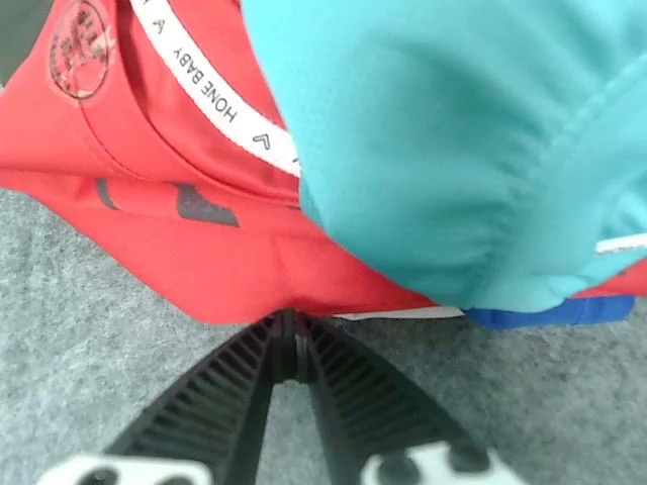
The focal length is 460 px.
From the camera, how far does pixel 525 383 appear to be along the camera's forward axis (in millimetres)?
149

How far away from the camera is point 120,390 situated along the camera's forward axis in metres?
0.151

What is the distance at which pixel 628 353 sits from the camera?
0.151m

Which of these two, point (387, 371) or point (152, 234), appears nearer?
point (387, 371)

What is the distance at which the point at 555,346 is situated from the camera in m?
0.153

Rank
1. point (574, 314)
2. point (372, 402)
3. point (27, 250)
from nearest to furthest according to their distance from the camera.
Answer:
point (372, 402)
point (574, 314)
point (27, 250)

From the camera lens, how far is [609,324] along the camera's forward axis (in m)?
0.154

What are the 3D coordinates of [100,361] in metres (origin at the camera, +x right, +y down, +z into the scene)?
(-0.074, 0.039, 0.154)

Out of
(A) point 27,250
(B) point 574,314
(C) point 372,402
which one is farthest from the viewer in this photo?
(A) point 27,250

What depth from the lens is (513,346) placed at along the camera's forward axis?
153mm

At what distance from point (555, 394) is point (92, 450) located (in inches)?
5.90

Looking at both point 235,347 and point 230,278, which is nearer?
point 235,347

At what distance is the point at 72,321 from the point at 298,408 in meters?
0.084

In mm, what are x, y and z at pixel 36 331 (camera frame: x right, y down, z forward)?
(-98, 30, 158)

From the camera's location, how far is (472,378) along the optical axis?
0.150 metres

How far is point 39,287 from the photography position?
0.162 m

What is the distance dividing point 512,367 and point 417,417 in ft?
0.258

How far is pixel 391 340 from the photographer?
15.4cm

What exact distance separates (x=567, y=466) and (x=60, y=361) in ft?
0.551

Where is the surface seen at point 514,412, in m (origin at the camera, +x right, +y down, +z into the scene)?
(0.062, 0.054, 0.147)

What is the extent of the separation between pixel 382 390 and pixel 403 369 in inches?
2.39

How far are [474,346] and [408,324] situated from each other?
2.3 centimetres
